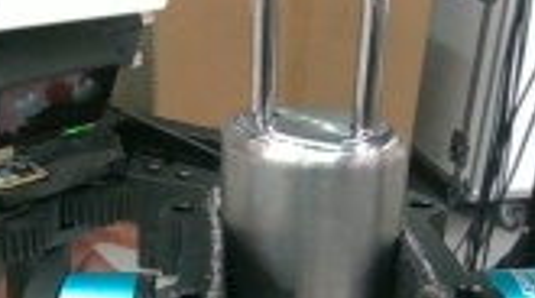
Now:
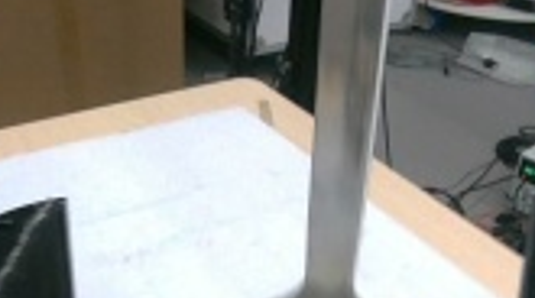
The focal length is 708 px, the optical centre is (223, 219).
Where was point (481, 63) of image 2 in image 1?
out of view
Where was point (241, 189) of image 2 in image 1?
out of view
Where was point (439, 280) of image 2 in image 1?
out of view
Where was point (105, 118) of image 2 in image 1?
out of view
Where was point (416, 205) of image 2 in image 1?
out of view
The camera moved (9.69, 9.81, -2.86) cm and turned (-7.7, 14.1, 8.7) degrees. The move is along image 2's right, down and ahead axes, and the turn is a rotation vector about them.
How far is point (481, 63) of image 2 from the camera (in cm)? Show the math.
In image 1: out of view, so can't triangulate
Depth ≈ 258.5 cm
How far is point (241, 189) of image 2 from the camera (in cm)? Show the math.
In image 1: out of view, so can't triangulate
Depth ≈ 60.8 cm
